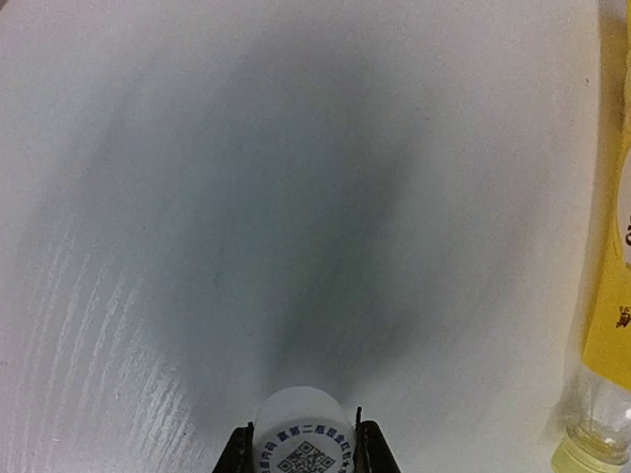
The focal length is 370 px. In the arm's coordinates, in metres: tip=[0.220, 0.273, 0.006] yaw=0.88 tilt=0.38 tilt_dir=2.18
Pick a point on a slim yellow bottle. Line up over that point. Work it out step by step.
Slim yellow bottle: at (614, 384)
Going straight down, the gripper lands at: (301, 444)
Error right in the image ≈ 0.108 m
Error up in the image ≈ 0.006 m
Image right, in the arm's axes = (cos(yaw), sin(yaw)) = (cos(0.88), sin(0.88)) = (0.637, 0.771)
Image up, in the arm's axes = (-sin(yaw), cos(yaw)) = (-0.771, 0.637)
Move = error right × image right + error up × image up = 0.108 × (0.637, 0.771) + 0.006 × (-0.771, 0.637) = (0.064, 0.087) m
Goal = tip + move = (0.220, 0.273) + (0.064, 0.087) = (0.284, 0.360) m
Distance to move = √(0.064² + 0.087²) = 0.108 m
Lined up to begin with (within 0.02 m)? 0.108 ≥ 0.02, so no
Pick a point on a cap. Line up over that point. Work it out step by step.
Cap: at (583, 472)
Going straight down, the gripper lands at: (301, 444)
Error right in the image ≈ 0.104 m
Error up in the image ≈ -0.030 m
Image right, in the arm's axes = (cos(yaw), sin(yaw)) = (cos(0.88), sin(0.88)) = (0.637, 0.771)
Image up, in the arm's axes = (-sin(yaw), cos(yaw)) = (-0.771, 0.637)
Move = error right × image right + error up × image up = 0.104 × (0.637, 0.771) + (-0.030) × (-0.771, 0.637) = (0.089, 0.061) m
Goal = tip + move = (0.220, 0.273) + (0.089, 0.061) = (0.309, 0.334) m
Distance to move = √(0.089² + 0.061²) = 0.108 m
Lined up to begin with (within 0.02 m)? 0.108 ≥ 0.02, so no
